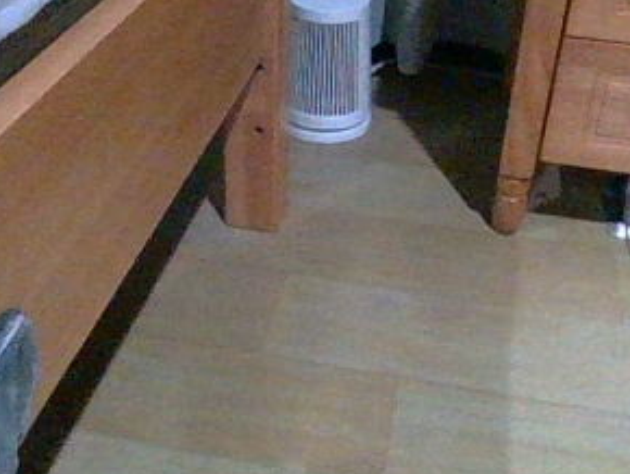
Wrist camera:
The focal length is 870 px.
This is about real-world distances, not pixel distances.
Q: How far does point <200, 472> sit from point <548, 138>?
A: 19.5 inches
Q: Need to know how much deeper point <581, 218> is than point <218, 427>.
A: 9.8 inches
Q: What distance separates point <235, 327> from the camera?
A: 34.7 inches
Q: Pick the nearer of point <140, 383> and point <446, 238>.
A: Point <140, 383>
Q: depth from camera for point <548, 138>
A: 36.5 inches
